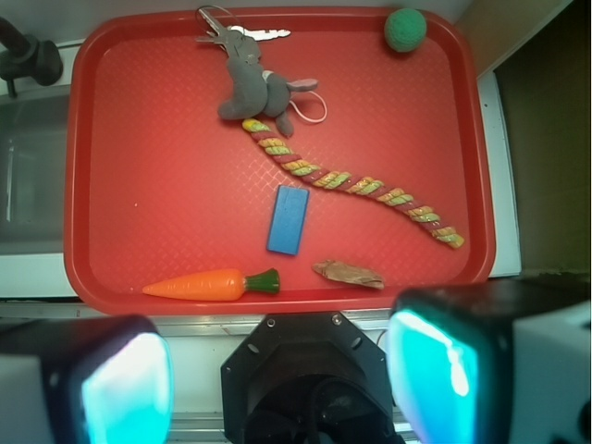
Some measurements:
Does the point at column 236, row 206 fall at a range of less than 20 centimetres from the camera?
No
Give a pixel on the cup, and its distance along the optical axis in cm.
I don't see the cup anywhere in the frame.
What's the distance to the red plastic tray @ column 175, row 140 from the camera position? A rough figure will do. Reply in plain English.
That's 32 centimetres.
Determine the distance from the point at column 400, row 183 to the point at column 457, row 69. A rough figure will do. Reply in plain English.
roughly 15 centimetres
